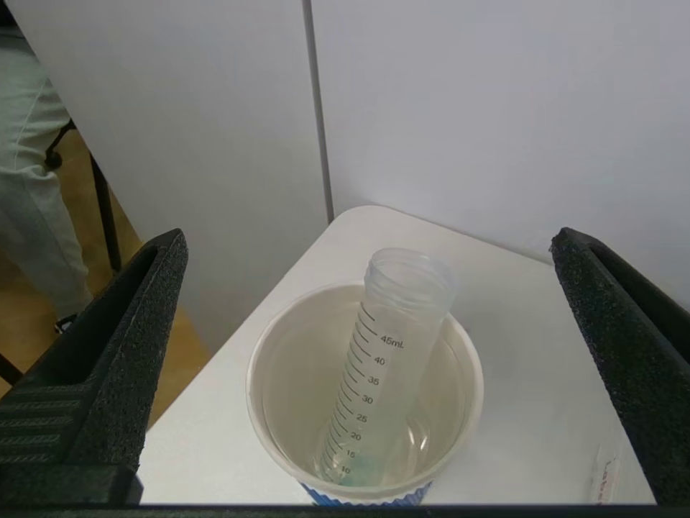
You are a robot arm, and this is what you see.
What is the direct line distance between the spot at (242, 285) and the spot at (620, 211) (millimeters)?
491
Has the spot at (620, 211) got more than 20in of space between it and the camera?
no
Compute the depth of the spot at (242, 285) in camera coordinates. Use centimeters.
64.7
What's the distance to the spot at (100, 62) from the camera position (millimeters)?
464
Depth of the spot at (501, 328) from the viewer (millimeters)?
288
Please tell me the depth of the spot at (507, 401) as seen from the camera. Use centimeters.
25.8
